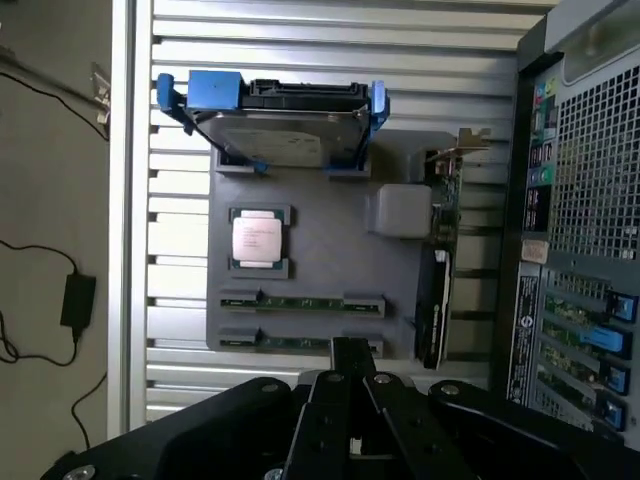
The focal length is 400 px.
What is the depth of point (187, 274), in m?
0.371
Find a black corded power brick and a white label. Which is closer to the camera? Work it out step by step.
Black corded power brick: at (81, 285), depth: about 130.6 cm
White label: at (283, 149), depth: about 27.6 cm
Compare the depths: 27.6 < 130.6
Closer to the camera: white label
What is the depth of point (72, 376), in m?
1.345
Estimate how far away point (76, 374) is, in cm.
134.3
